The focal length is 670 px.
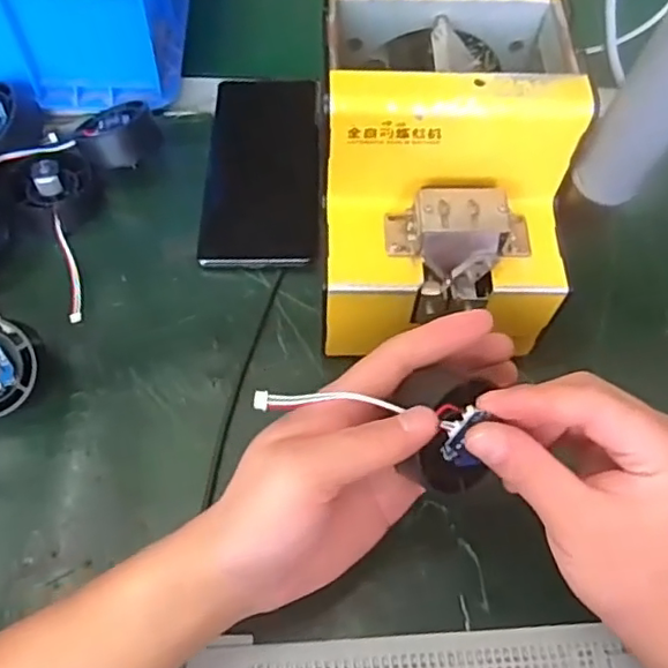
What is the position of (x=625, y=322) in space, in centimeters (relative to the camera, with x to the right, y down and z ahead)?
(18.7, -0.8, 42.8)

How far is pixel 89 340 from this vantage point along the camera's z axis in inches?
15.74

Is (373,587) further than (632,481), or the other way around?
(373,587)

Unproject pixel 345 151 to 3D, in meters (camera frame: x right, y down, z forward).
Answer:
(0.006, -0.088, 0.321)

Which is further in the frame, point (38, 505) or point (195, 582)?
point (38, 505)

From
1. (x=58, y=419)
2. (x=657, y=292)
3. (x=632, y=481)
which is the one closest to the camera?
(x=632, y=481)

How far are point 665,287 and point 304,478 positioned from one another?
302 mm

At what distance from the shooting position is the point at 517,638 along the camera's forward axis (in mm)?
329

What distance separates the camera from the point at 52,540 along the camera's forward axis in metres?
0.336

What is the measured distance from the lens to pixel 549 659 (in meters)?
0.324

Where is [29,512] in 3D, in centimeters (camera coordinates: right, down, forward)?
(-15.6, 9.1, 34.3)

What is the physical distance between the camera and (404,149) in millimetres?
321

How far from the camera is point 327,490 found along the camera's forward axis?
249 millimetres

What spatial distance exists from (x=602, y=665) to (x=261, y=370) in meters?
0.229

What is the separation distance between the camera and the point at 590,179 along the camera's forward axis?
32.6 cm

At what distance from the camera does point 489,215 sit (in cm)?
32.1

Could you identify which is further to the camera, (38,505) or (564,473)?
(38,505)

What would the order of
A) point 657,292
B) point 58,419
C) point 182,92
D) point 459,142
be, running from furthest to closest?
1. point 182,92
2. point 657,292
3. point 58,419
4. point 459,142

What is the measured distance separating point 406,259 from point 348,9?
5.27 inches

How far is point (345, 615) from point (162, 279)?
0.227 meters

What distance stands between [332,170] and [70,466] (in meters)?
0.209

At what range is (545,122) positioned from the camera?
0.307 meters

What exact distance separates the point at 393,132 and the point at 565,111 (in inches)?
3.08
